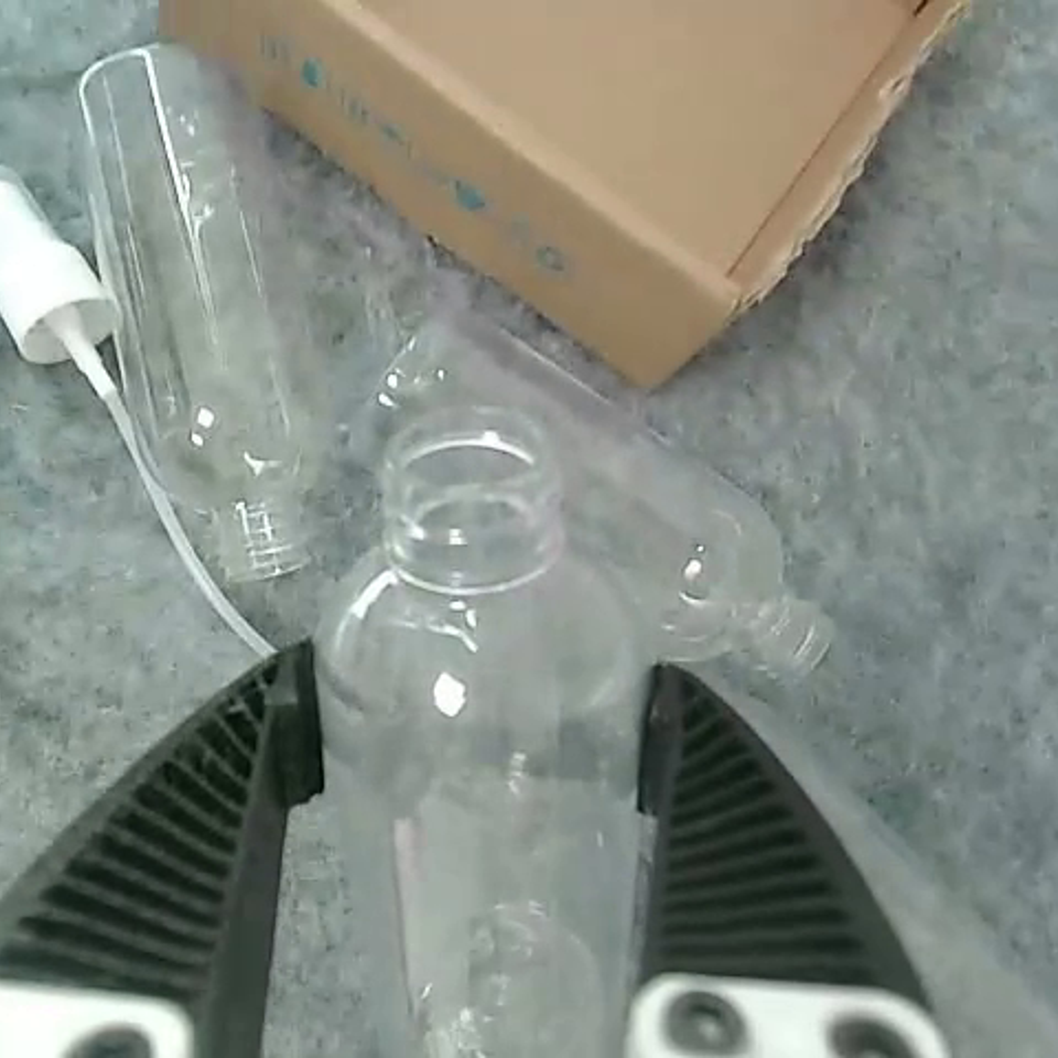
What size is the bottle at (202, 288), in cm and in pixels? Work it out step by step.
True span: about 12.7 cm
Opposite edges: (156, 45), (258, 577)
Apparent span = sqrt((258 - 156)^2 + (577 - 45)^2) = 542 px
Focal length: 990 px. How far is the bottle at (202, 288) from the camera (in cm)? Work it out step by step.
Distance from the camera = focal length * true span / apparent span = 990 * 12.7 / 542 = 23.2 cm
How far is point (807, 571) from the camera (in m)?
0.248
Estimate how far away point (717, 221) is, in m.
0.264
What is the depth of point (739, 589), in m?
0.244
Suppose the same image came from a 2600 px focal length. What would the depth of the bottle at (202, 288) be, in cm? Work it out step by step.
Distance from the camera = focal length * true span / apparent span = 2600 * 12.7 / 542 = 60.9 cm
